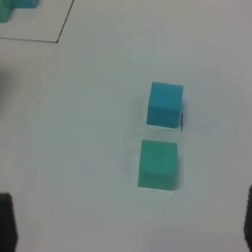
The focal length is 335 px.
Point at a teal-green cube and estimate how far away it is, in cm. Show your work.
Position in the image: (157, 164)
Endpoints: (156, 189), (161, 142)
Size in pixels = sqrt((161 - 156)^2 + (189 - 142)^2) = 47 px
Real size ≈ 5.4 cm
Distance = focal length * real size / size in pixels = 335 * 5.4 / 47 = 38.5 cm
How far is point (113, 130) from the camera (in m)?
0.433
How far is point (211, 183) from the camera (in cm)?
38.7
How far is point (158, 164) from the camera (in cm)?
36.0
